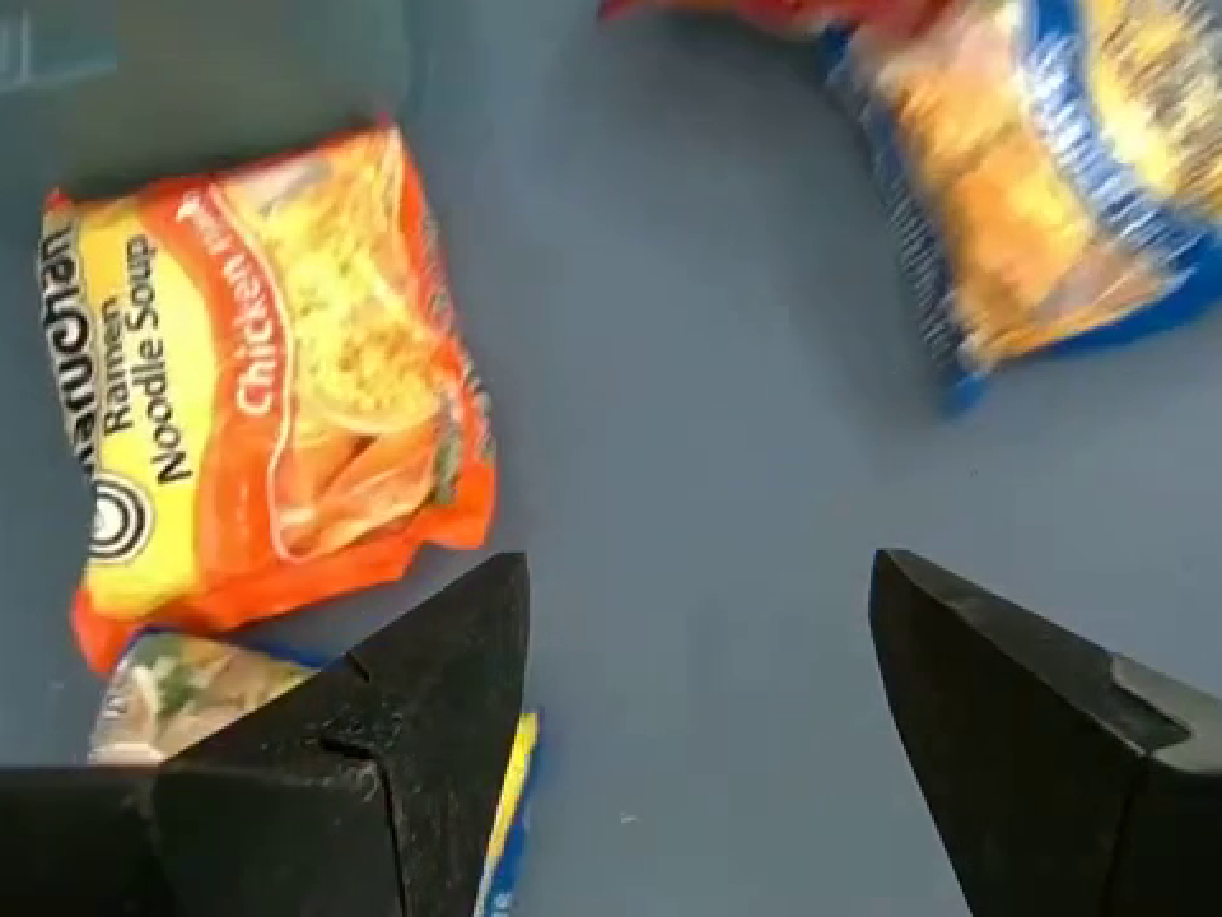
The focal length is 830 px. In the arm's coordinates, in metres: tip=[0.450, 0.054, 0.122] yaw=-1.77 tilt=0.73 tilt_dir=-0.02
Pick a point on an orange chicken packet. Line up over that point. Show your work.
Orange chicken packet: at (271, 393)
Going straight down, the gripper lands at: (751, 677)
Offset right in the picture ~ -0.120 m
Offset up in the picture ~ 0.069 m
Picture right, in the arm's axes = (cos(yaw), sin(yaw)) = (cos(-1.77), sin(-1.77)) = (-0.198, -0.980)
Picture up, in the arm's axes = (-sin(yaw), cos(yaw)) = (0.980, -0.198)
Move = offset right * picture right + offset up * picture up = -0.120 * (-0.198, -0.980) + 0.069 * (0.980, -0.198) = (0.091, 0.104) m
Target = tip + move = (0.450, 0.054) + (0.091, 0.104) = (0.541, 0.158) m
Distance to move = sqrt(0.091**2 + 0.104**2) = 0.138 m
Lined up before moving (within 0.02 m)? 0.138 >= 0.02, so no
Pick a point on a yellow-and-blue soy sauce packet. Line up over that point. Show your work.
Yellow-and-blue soy sauce packet: at (1101, 199)
Going straight down, the gripper lands at: (751, 677)
Offset right in the picture ~ 0.097 m
Offset up in the picture ~ 0.116 m
Picture right, in the arm's axes = (cos(yaw), sin(yaw)) = (cos(-1.77), sin(-1.77)) = (-0.198, -0.980)
Picture up, in the arm's axes = (-sin(yaw), cos(yaw)) = (0.980, -0.198)
Move = offset right * picture right + offset up * picture up = 0.097 * (-0.198, -0.980) + 0.116 * (0.980, -0.198) = (0.094, -0.118) m
Target = tip + move = (0.450, 0.054) + (0.094, -0.118) = (0.544, -0.064) m
Distance to move = sqrt(0.094**2 + (-0.118)**2) = 0.151 m
Lined up before moving (within 0.02 m)? 0.151 >= 0.02, so no
